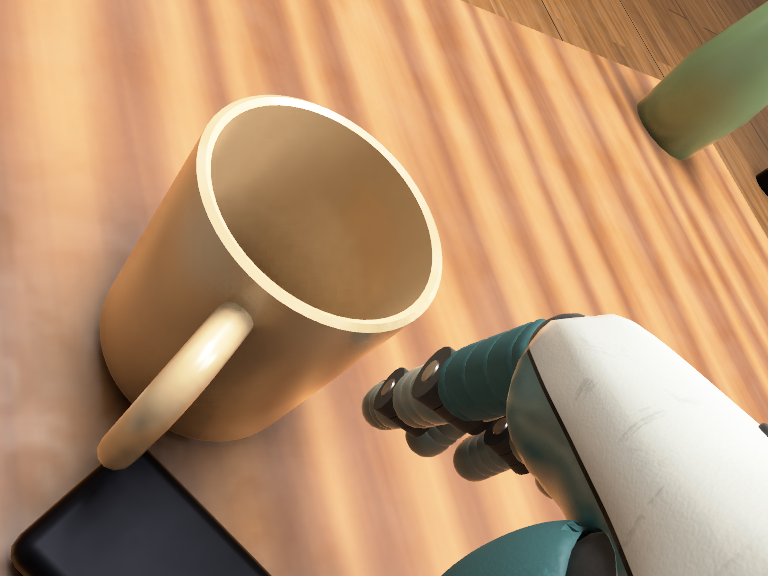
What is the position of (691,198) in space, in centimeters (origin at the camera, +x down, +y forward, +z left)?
(-7.8, 64.2, -26.9)

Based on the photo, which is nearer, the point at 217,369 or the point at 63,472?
the point at 217,369

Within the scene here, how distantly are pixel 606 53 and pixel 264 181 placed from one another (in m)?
2.048

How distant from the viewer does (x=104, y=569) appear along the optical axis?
20.9cm

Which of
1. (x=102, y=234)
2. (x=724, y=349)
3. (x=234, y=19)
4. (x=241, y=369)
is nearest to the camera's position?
(x=241, y=369)

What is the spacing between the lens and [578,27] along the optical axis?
2062mm

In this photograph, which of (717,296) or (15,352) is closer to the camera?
(15,352)

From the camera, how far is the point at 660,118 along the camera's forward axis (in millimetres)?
650

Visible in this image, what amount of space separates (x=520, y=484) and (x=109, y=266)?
206 mm

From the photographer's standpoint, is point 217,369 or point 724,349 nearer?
point 217,369

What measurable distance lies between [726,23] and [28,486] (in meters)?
3.506

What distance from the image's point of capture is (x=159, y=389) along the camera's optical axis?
7.00 inches

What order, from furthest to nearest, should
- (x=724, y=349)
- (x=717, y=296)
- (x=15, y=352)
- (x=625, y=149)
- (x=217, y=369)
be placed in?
(x=625, y=149)
(x=717, y=296)
(x=724, y=349)
(x=15, y=352)
(x=217, y=369)

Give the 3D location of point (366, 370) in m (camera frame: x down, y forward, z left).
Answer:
(0.036, 0.323, 0.008)

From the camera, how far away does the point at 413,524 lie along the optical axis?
0.973 ft

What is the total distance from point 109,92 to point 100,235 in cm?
7.6

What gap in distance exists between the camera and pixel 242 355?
0.688 feet

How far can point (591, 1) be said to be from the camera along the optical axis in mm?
2241

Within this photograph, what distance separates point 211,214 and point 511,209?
30.0 centimetres

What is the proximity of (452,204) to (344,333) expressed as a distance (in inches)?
9.48

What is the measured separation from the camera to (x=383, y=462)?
0.303m

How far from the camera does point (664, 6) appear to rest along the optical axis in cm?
269.1

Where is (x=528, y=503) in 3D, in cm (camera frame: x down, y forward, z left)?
(10.0, 34.0, -6.7)
